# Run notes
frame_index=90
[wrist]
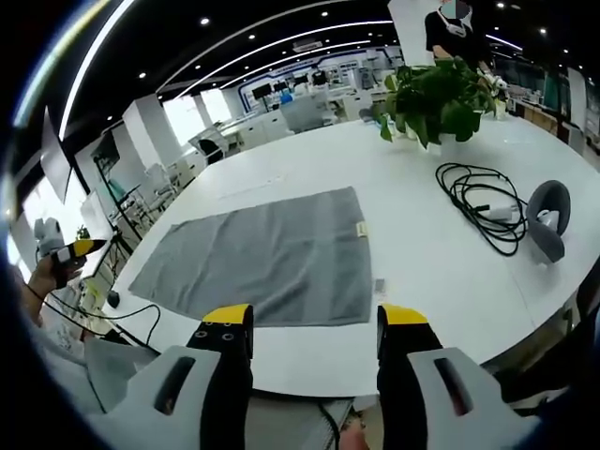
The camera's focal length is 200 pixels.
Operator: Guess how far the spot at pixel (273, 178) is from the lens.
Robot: 0.683 meters
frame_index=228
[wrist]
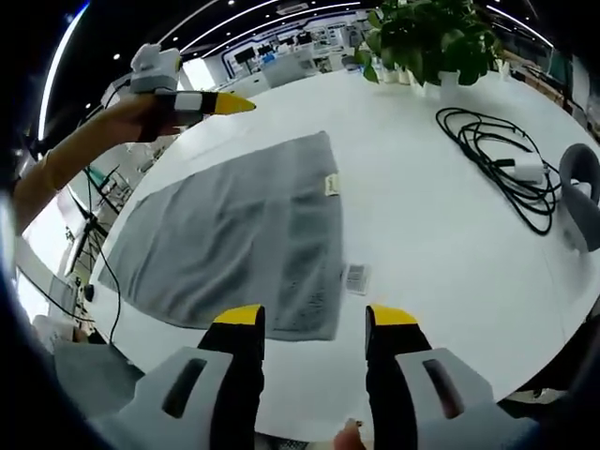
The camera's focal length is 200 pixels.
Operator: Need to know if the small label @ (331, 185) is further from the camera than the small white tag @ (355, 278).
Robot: Yes
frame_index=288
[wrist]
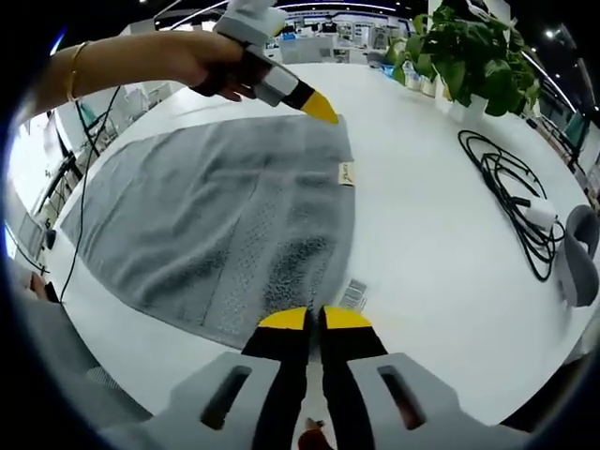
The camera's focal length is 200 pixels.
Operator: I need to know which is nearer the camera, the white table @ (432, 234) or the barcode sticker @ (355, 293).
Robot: The barcode sticker
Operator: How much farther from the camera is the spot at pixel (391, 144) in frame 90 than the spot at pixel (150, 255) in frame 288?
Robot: 0.484 meters
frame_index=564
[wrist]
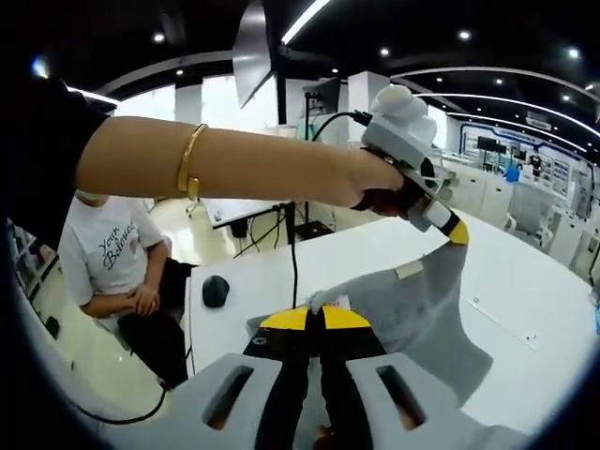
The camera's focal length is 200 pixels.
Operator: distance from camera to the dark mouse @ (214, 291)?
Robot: 0.387 meters
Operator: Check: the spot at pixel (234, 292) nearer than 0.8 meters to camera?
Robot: Yes
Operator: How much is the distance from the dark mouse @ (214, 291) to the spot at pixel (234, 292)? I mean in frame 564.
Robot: 0.053 meters
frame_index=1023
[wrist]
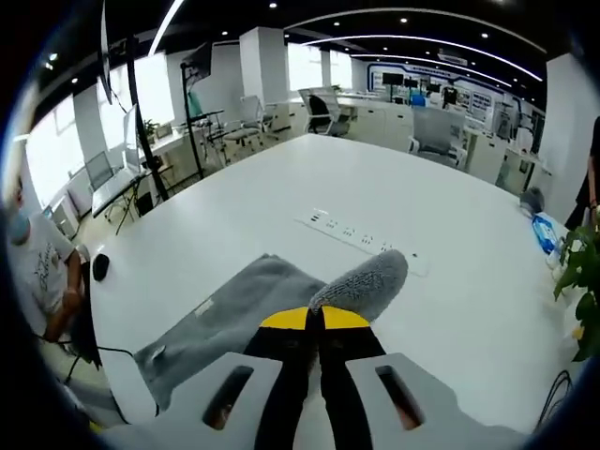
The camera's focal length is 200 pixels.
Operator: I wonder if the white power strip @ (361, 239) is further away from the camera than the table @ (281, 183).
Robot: No
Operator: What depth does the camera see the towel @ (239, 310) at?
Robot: 0.274 meters
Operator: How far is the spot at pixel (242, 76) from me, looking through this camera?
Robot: 3.408 meters
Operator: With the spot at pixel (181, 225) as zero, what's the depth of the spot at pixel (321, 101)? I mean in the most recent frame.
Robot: 1.821 meters
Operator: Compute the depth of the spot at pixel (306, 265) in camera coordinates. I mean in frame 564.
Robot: 0.521 meters
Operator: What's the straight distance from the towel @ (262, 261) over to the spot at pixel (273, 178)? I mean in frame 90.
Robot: 0.381 meters
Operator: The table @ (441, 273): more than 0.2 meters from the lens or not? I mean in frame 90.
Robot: Yes
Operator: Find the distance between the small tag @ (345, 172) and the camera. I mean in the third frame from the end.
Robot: 0.212 meters
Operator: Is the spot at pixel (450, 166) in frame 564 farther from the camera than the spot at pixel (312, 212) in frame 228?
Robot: Yes
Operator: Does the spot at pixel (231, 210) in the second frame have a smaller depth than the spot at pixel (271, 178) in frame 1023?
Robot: Yes
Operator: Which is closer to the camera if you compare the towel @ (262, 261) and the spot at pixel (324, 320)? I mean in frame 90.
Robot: The spot at pixel (324, 320)
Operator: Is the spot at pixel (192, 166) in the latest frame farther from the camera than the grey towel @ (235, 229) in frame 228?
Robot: Yes
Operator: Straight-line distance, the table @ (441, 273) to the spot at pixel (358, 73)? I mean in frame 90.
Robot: 3.615 meters
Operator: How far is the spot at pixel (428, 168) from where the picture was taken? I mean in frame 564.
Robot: 2.177 meters
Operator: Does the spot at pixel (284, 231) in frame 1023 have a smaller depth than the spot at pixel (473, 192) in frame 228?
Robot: No
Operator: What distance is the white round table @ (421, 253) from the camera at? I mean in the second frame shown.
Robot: 0.165 meters
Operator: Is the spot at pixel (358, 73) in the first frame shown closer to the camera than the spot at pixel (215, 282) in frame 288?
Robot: No
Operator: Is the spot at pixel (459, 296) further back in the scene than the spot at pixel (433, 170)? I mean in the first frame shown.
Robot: No
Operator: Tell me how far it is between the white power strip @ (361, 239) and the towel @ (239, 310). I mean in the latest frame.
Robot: 0.261 meters
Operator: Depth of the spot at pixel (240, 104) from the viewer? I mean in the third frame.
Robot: 0.387 meters
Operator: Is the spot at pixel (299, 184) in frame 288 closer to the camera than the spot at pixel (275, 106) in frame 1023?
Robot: Yes
